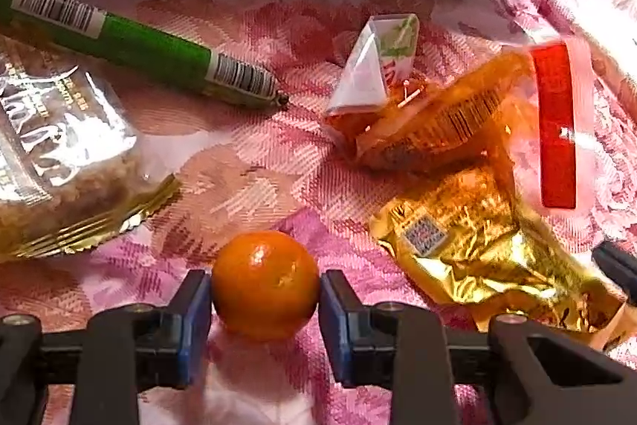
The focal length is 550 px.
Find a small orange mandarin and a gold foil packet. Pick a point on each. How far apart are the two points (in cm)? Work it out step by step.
Small orange mandarin: pixel (264, 284), depth ≈ 14.1 cm
Gold foil packet: pixel (498, 252), depth ≈ 17.8 cm
Offset across the image ≈ 8.1 cm
Depth offset = 17.8 - 14.1 = 3.7 cm
Straight-line distance = sqrt(offset across the image^2 + depth offset^2) = sqrt(8.1^2 + 3.7^2) = 8.9 cm
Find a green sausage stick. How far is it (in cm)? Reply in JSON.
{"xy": [120, 36], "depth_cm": 19.8}
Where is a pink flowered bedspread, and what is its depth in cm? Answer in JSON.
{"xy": [276, 36], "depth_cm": 25.1}
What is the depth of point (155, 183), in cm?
19.4
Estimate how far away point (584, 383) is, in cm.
7.3
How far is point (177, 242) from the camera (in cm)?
18.6
